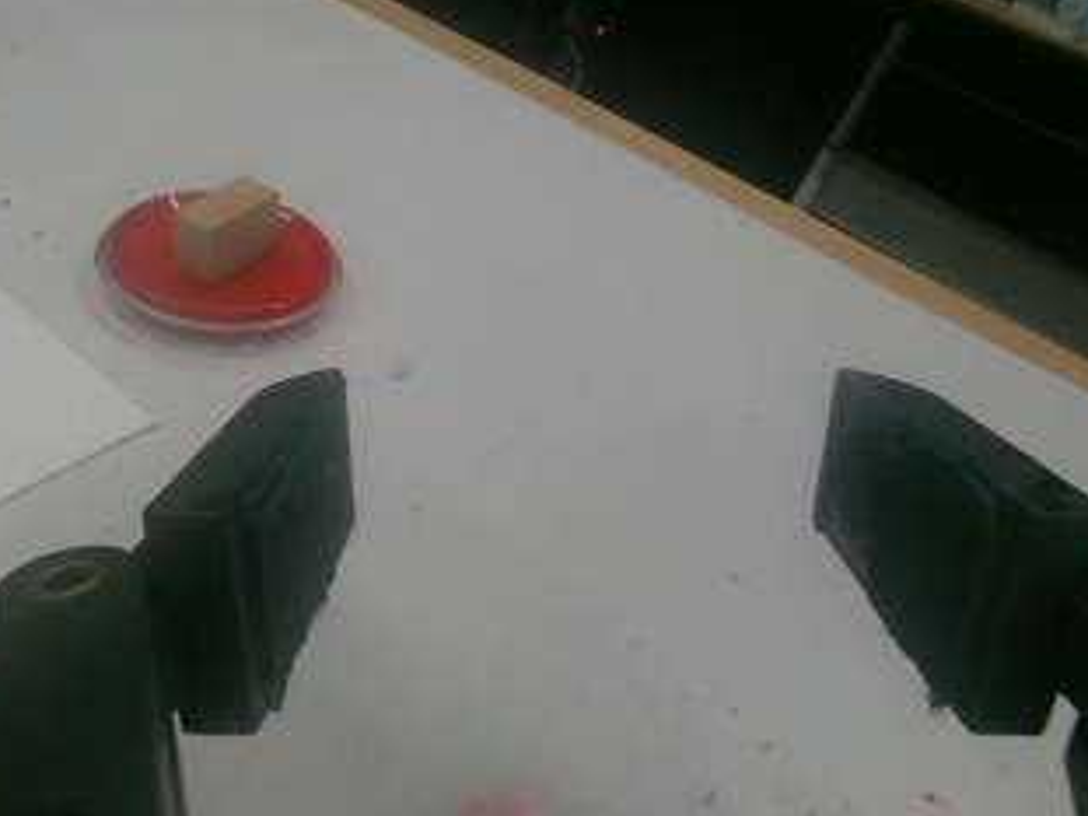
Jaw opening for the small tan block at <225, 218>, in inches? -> Close to 1.0 in.
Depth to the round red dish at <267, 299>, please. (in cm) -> Close to 25.2 cm.
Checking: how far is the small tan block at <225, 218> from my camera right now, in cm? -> I'd say 23.9 cm.
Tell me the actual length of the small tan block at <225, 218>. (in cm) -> Around 3.7 cm long.
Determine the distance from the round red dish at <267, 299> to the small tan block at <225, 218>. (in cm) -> About 2.8 cm.
